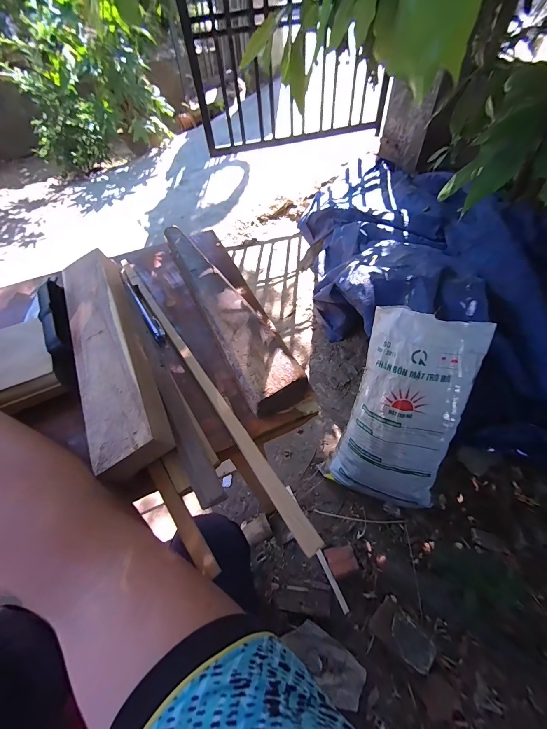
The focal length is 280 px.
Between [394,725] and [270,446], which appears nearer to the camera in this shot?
[394,725]

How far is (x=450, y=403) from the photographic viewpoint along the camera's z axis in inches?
31.58

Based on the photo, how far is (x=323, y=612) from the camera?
0.817 meters

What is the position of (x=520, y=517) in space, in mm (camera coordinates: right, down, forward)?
(781, 482, 889)

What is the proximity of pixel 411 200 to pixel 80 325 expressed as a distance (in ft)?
5.968

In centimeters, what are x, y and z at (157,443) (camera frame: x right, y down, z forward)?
(-9.6, 6.5, 23.2)

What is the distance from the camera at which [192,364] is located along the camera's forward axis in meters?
0.320

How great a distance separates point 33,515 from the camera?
18.9cm

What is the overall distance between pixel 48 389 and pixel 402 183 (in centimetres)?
207.8

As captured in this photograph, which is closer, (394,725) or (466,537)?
(394,725)

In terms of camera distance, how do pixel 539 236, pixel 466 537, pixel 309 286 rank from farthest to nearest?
pixel 309 286 > pixel 539 236 > pixel 466 537

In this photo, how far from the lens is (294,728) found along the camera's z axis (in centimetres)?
13.9

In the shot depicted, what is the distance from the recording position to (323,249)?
1.630 meters

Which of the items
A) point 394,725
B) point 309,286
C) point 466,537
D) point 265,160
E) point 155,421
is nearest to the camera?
point 155,421

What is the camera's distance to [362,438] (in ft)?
2.913

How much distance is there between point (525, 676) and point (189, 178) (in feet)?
10.412

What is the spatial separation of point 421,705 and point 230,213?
2.574 meters

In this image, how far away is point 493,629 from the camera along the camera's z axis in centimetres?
73.6

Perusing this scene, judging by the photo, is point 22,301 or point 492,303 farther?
point 492,303

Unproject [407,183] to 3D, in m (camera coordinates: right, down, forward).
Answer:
(0.817, -1.098, 1.711)

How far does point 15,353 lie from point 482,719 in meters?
1.216

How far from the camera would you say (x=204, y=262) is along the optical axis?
38.0cm

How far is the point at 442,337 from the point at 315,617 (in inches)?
34.13
